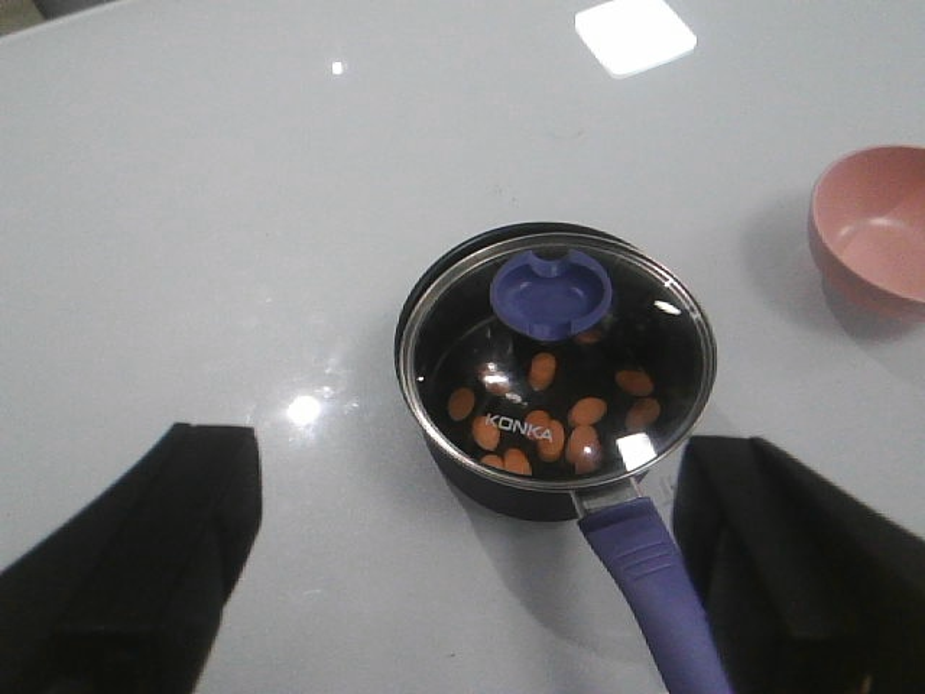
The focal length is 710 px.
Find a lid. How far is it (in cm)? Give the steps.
Location: (567, 321)
Edge pixels: (396, 357), (714, 357)
Apparent span = 714 - 396 = 318 px
Actual span ~ 17.1 cm
Depth = focal length * actual span / apparent span = 710 * 17.1 / 318 = 38.2 cm
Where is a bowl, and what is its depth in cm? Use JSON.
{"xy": [869, 195], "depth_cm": 51.3}
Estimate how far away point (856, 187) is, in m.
0.50
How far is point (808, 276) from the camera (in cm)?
51.2
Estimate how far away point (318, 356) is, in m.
0.51
